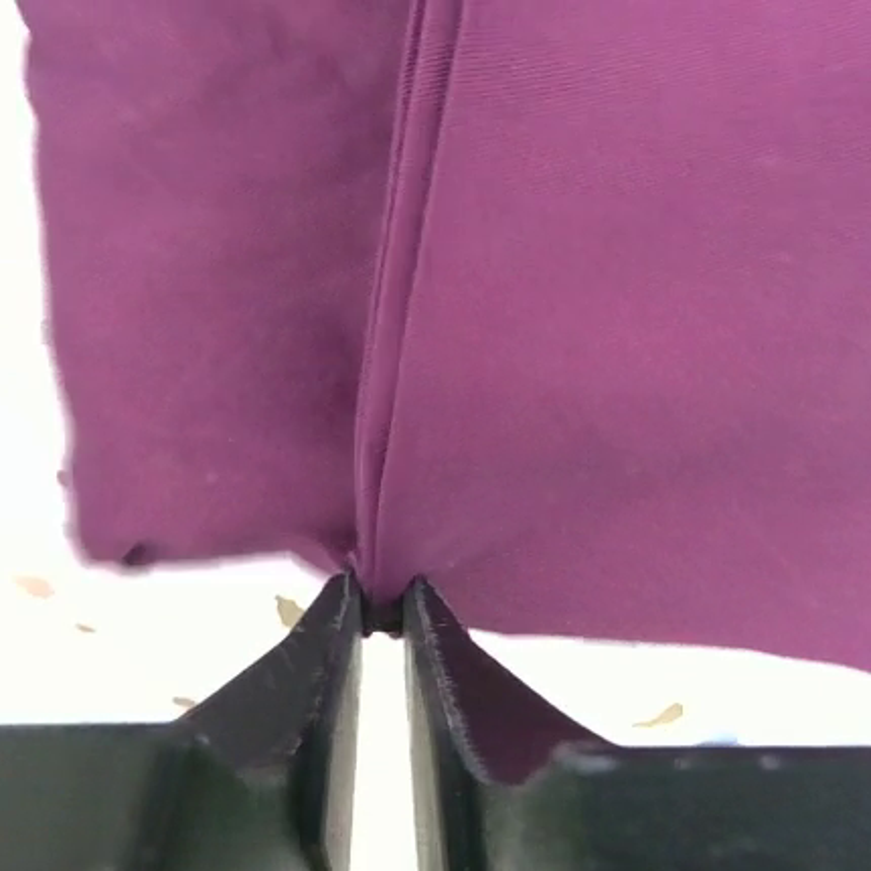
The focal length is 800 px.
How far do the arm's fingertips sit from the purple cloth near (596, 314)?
~9 cm

